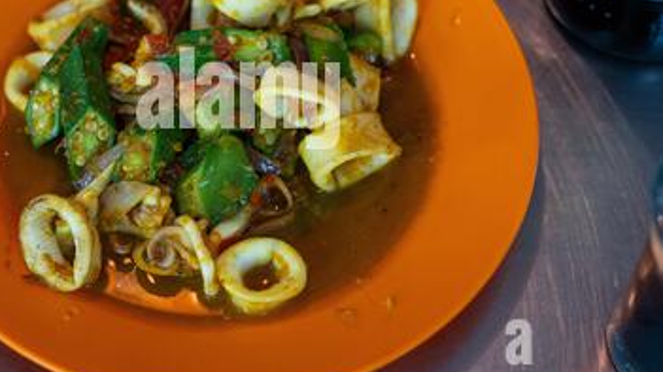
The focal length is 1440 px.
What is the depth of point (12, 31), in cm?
60.0
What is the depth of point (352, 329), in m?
0.510
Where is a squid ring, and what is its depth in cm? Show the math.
Location: (348, 152)
Edges: (306, 167), (390, 136)
Apparent span = sqrt((390 - 306)**2 + (167 - 136)**2) = 90 px
Physical span ~ 3.4 cm
Depth = focal length * physical span / apparent span = 1440 * 3.4 / 90 = 54.4 cm
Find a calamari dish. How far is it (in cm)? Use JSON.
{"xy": [204, 112], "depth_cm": 55.4}
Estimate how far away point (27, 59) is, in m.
0.587
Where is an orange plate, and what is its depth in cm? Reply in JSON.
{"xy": [178, 344], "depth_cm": 51.1}
